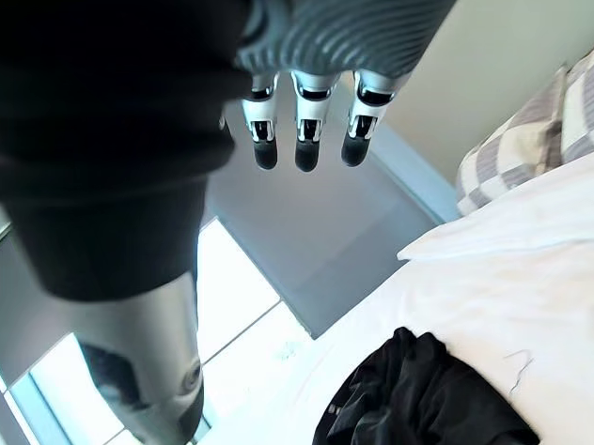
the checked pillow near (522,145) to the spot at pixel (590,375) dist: 59.5 centimeters
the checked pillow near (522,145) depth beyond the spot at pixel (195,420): 56.4 centimeters
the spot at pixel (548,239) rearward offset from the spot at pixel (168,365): 31.2 centimeters
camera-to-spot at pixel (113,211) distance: 4.9 centimeters
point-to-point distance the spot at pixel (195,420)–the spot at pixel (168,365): 2.3 centimeters
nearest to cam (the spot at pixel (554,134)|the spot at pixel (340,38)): the spot at pixel (340,38)
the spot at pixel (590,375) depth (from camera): 19.3 centimeters
